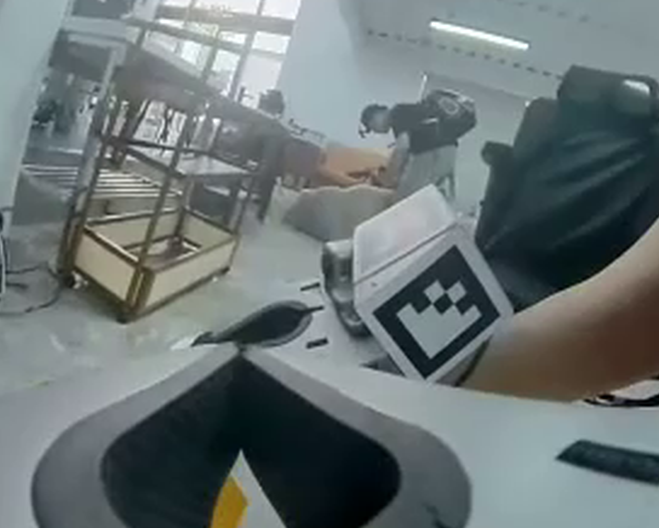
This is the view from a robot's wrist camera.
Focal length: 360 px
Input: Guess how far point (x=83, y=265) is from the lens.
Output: 0.950 m
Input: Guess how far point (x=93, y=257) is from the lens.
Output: 0.940 m
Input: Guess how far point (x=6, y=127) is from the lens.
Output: 0.791 m
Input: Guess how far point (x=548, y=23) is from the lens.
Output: 3.557 m
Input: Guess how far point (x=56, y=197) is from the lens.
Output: 0.941 m
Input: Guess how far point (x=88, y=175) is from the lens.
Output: 0.907 m
